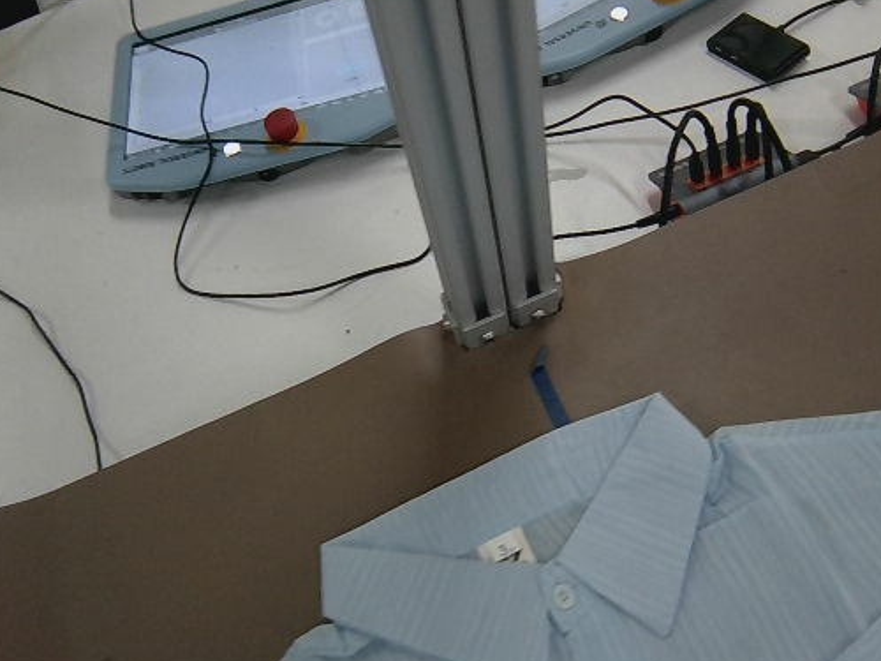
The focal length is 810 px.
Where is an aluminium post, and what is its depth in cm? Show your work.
Pixel: (474, 159)
Opposite edges: (410, 166), (543, 132)
Span in the image = √((543 - 410)² + (166 - 132)²) = 137 px
Real span ≈ 6.2 cm
Distance from the camera = focal length · real span / span in the image = 810 · 6.2 / 137 = 36.7 cm
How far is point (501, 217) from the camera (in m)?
0.404
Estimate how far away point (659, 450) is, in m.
0.437
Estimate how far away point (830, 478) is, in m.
0.417
